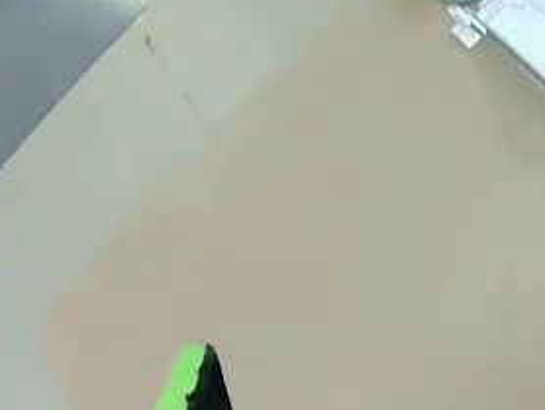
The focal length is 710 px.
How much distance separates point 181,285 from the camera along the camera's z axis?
0.60 meters

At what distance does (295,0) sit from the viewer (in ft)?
5.46

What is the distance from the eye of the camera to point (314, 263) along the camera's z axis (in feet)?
1.79

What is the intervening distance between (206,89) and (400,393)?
133.1 cm

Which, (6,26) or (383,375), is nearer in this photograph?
(383,375)

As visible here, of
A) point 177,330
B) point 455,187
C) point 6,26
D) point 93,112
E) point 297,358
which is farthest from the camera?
point 6,26

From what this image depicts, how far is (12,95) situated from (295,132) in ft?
5.69

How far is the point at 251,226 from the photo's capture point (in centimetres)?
57.8

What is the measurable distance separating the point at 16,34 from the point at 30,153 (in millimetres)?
440

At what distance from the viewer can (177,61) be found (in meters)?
1.80

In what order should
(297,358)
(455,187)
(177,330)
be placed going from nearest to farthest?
1. (455,187)
2. (297,358)
3. (177,330)

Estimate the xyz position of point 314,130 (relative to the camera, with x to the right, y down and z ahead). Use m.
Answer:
(0.033, -0.059, 0.566)

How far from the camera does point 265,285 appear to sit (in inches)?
22.17

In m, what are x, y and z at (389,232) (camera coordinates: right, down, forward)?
(0.086, 0.021, 0.522)

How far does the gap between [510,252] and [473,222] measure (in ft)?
0.11

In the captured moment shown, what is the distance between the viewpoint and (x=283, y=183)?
572 millimetres

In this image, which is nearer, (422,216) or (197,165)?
(422,216)

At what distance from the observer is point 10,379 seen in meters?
1.82

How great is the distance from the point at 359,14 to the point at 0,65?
1855 mm

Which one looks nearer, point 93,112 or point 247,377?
point 247,377

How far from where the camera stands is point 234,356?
566 mm

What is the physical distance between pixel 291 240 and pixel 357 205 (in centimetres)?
6.1

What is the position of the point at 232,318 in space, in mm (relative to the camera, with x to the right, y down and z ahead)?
(-33, 92, 573)
